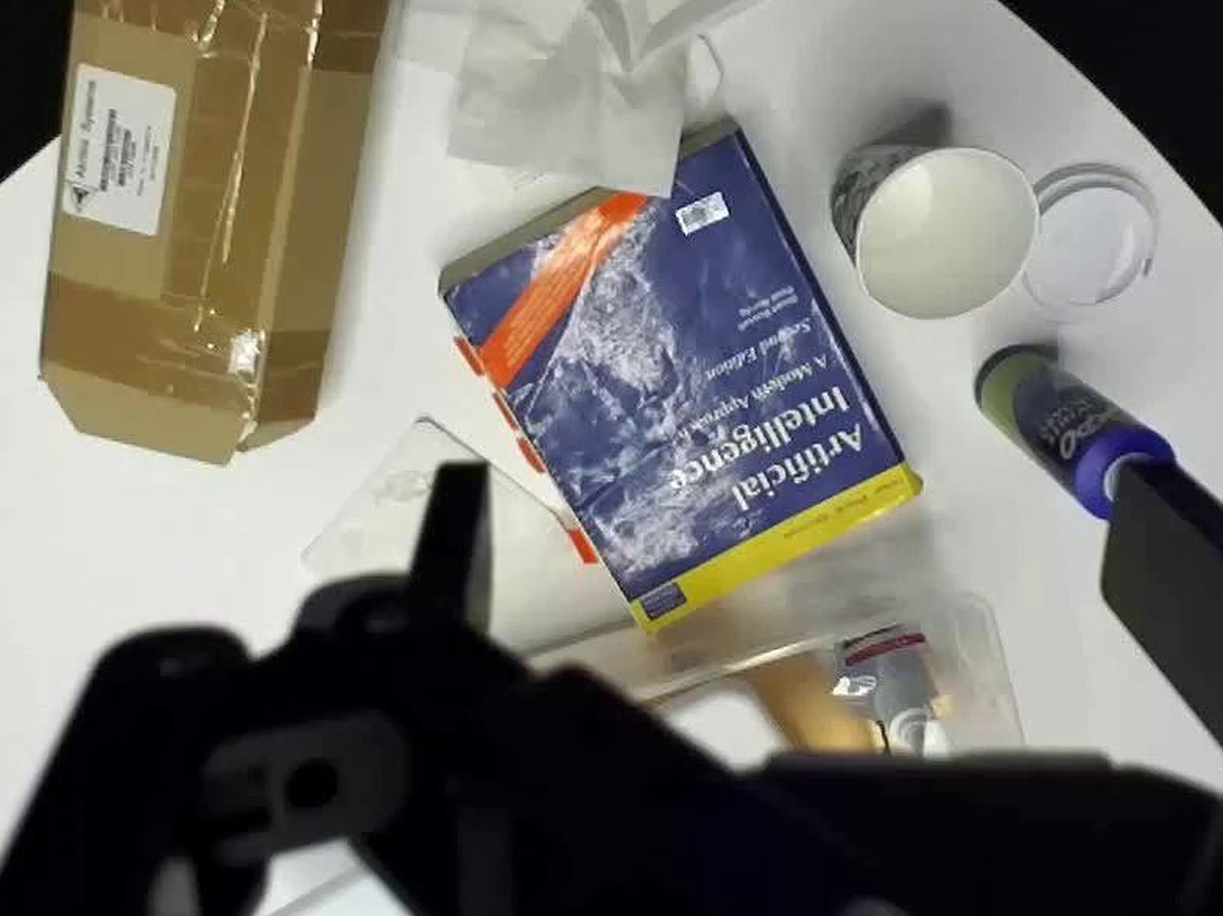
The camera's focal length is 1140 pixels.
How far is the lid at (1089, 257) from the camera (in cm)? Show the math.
True size ≈ 8.4 cm
Endpoints: (1082, 309), (1103, 165)
Apparent size = √((1103 − 1082)² + (309 − 165)²) = 146 px
Distance = focal length × true size ÷ apparent size = 1140 × 8.4 ÷ 146 = 65.6 cm
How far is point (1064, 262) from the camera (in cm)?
66.8
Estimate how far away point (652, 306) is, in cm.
63.1
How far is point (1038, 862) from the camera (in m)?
0.085
